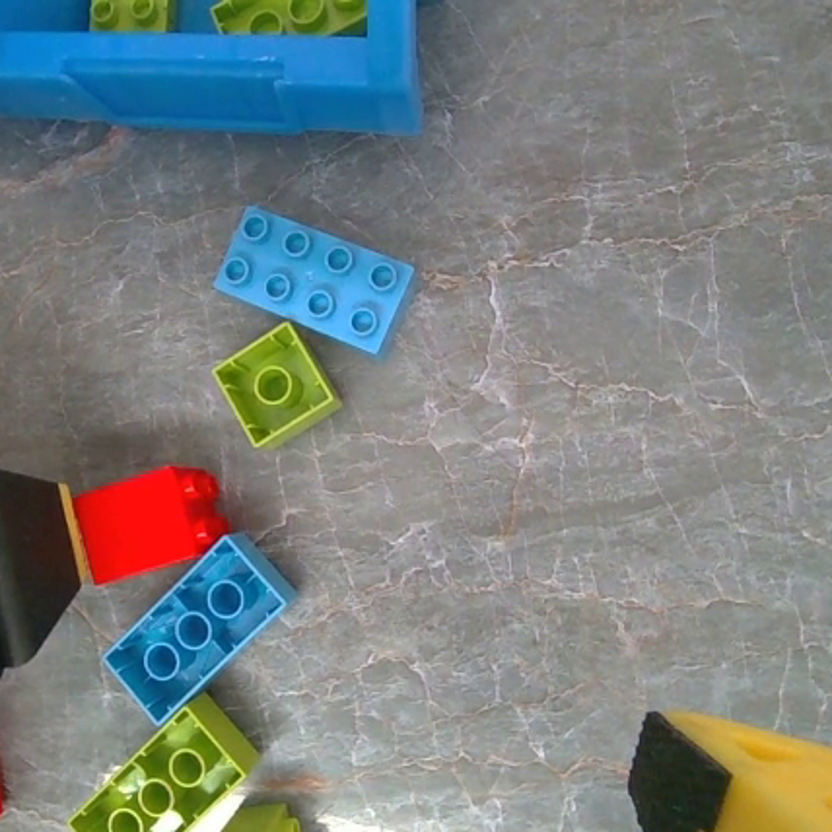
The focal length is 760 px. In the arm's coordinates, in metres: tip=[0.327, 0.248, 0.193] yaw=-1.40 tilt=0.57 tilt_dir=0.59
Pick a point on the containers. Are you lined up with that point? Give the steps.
Containers: pixel (164, 88)
Spot straight below the gripper: (436, 592)
Error right in the image: about -0.080 m
Error up in the image: about 0.165 m
Image right, in the arm's axes = (cos(yaw), sin(yaw)) = (cos(-1.40), sin(-1.40)) = (0.170, -0.985)
Image up, in the arm's axes = (-sin(yaw), cos(yaw)) = (0.985, 0.170)
Move = error right * image right + error up * image up = -0.080 * (0.170, -0.985) + 0.165 * (0.985, 0.170) = (0.149, 0.107) m
Goal = tip + move = (0.327, 0.248) + (0.149, 0.107) = (0.476, 0.355) m
Length of the move = sqrt(0.149^2 + 0.107^2) = 0.183 m
Lined up (within 0.02 m)? 0.183 >= 0.02, so no
